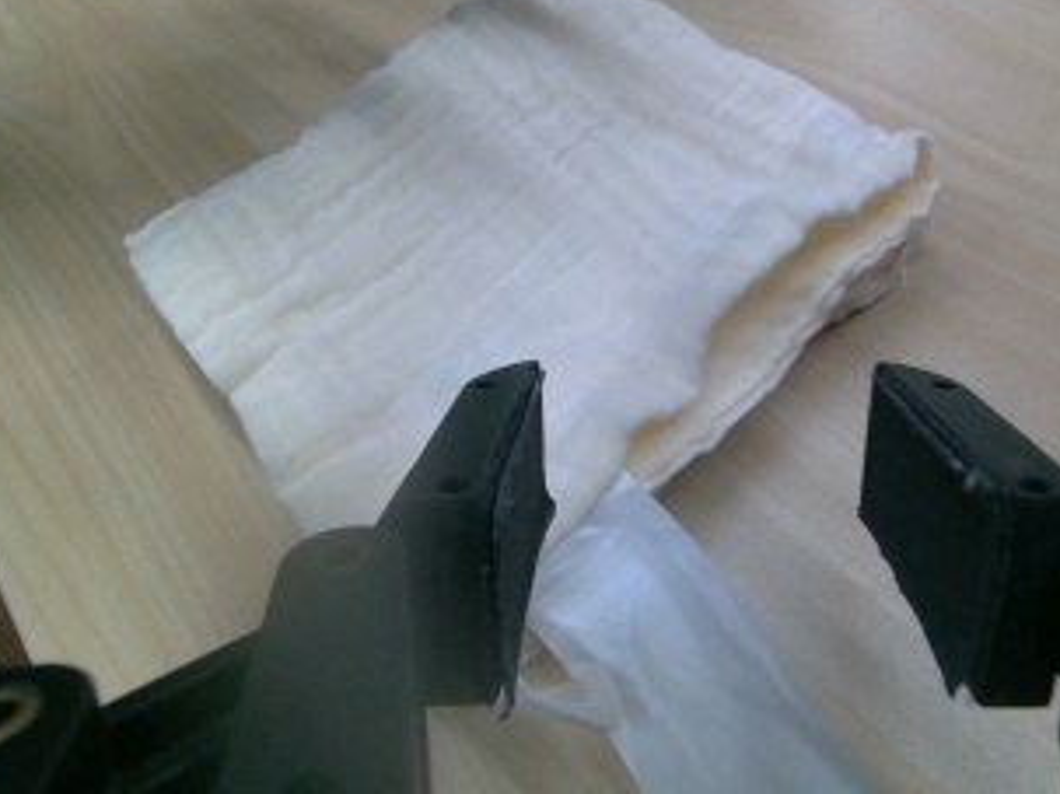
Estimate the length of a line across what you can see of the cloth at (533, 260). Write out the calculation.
Actual span ≈ 14.3 cm
Edge pixels: (260, 456), (789, 78)
Apparent span = √((789 − 260)² + (456 − 78)²) = 650 px
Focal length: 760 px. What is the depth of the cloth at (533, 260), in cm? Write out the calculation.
Depth = focal length × actual span ÷ apparent span = 760 × 14.3 ÷ 650 = 16.7 cm
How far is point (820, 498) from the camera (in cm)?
14.5
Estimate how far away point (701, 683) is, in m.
0.112
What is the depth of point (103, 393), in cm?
18.5
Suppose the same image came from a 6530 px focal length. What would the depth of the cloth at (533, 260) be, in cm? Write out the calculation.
Depth = focal length × actual span ÷ apparent span = 6530 × 14.3 ÷ 650 = 143.7 cm
